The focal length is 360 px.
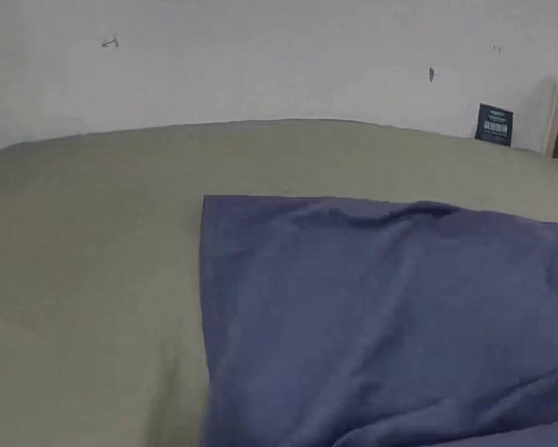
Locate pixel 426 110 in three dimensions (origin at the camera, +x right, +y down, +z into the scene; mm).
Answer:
(506, -402, 1160)

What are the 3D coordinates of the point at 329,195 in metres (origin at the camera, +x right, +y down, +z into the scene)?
(0.075, -0.043, 0.532)

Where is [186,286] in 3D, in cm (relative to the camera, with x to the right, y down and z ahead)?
(-8.6, 5.8, 32.5)

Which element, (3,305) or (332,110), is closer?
(3,305)

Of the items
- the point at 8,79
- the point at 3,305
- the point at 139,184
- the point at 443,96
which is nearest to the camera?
the point at 3,305

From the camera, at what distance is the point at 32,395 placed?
19.8 centimetres

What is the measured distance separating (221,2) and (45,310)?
96.7 cm

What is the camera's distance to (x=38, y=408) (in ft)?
0.622

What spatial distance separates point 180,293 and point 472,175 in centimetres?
68.4

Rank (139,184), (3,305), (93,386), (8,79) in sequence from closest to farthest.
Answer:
(93,386)
(3,305)
(139,184)
(8,79)

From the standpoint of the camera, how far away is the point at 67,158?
2.370 ft

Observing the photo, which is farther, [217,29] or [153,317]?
[217,29]

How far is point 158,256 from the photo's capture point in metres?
0.368

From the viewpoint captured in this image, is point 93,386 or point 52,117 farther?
point 52,117

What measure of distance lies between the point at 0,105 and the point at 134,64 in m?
0.462

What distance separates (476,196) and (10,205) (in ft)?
2.670

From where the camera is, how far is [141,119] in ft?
3.375

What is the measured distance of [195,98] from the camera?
3.395ft

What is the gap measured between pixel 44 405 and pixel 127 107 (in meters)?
0.992

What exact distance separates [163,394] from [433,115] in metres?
1.241

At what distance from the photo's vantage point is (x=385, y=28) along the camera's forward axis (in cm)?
102.0

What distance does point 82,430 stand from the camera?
18.2 centimetres

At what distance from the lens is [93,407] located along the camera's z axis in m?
0.199
